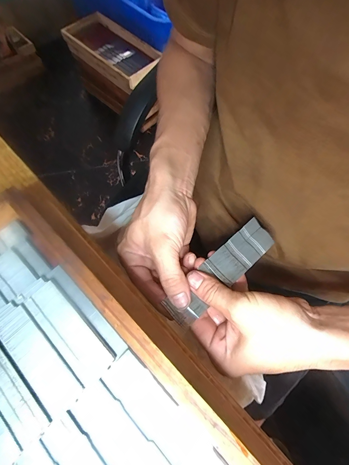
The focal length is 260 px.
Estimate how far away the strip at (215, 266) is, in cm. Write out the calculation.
Opposite edges: (172, 317), (264, 228)
Real size: about 13.3 cm
Size in the image = sqrt((264 - 172)^2 + (317 - 228)^2) = 128 px
Depth = focal length * real size / size in the image = 260 * 13.3 / 128 = 27.0 cm
